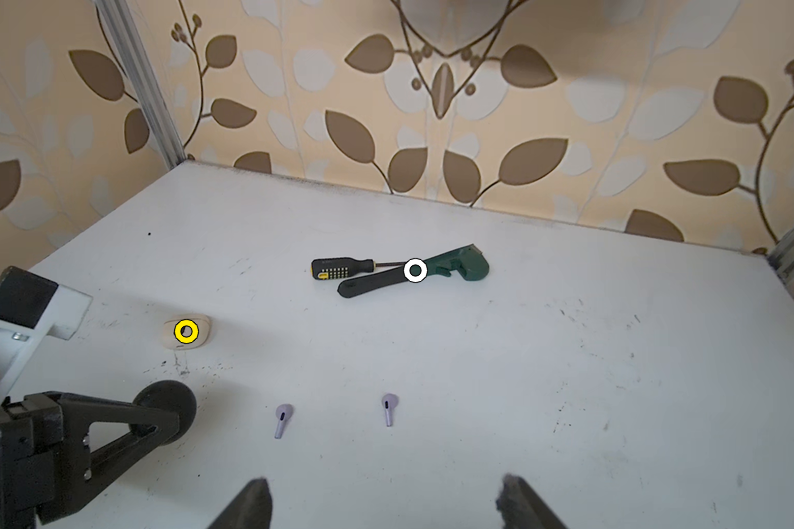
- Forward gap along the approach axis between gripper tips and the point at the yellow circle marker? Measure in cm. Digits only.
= 30.1
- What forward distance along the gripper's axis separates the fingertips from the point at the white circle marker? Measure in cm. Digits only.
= 41.2
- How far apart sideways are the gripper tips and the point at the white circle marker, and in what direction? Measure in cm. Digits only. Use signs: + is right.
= 5.0
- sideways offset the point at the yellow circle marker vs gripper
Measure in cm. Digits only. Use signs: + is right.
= -23.8
